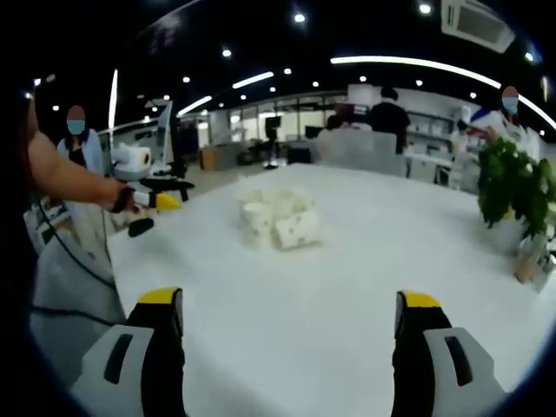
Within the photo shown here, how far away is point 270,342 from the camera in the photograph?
181 millimetres

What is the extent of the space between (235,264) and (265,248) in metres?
0.073

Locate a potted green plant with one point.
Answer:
[514, 195]

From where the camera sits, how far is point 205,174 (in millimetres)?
4840

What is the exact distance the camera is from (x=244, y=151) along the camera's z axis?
17.390 feet

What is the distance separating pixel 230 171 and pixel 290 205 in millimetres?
4934

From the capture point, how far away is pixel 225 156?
16.388 ft

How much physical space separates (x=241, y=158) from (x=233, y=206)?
511.4 centimetres

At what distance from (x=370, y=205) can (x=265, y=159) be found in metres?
5.278

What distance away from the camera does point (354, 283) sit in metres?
0.267

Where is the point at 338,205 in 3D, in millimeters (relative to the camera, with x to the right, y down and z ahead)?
(161, -18, 562)

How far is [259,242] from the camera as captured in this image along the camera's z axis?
361 mm

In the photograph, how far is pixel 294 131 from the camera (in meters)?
5.324

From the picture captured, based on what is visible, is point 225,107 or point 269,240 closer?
point 269,240

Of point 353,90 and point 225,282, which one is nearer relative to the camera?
point 225,282

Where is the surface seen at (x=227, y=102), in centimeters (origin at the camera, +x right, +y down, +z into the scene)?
(-190.0, -346.7, 489.6)

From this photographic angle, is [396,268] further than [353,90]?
No

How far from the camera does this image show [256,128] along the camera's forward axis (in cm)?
530.3
